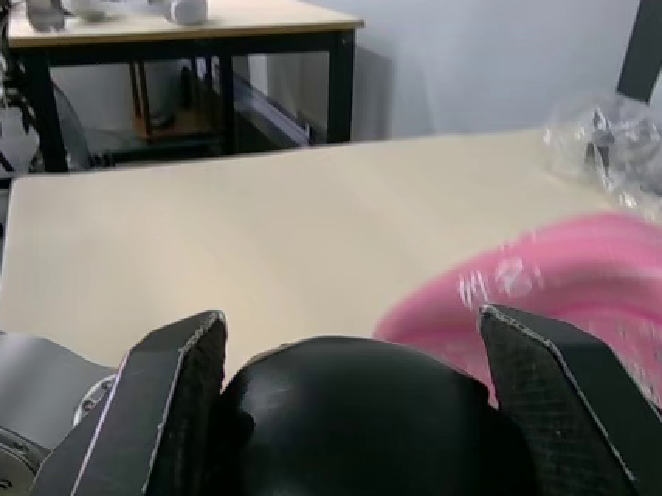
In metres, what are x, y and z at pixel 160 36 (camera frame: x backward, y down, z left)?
(-1.244, -0.427, 0.345)

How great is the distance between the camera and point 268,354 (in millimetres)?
91

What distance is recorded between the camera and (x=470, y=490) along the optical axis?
71 millimetres

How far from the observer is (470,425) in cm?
7.8

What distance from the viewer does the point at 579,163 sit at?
0.725 m

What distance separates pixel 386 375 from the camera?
8.1cm

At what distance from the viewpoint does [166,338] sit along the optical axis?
0.262ft

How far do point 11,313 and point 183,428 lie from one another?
0.444 m

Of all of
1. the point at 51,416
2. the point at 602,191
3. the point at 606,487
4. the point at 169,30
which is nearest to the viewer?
the point at 606,487

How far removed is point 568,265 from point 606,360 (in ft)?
0.657

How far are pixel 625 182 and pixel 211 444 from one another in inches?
27.14

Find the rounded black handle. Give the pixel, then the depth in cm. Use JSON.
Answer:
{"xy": [362, 465], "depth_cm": 6.9}

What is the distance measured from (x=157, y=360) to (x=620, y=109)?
752mm

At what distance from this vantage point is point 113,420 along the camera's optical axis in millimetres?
64

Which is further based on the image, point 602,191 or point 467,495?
point 602,191

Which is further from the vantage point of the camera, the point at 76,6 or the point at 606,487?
the point at 76,6

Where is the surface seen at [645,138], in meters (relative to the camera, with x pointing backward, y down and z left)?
(-0.681, -0.116, -0.335)

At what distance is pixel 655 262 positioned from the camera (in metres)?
0.255
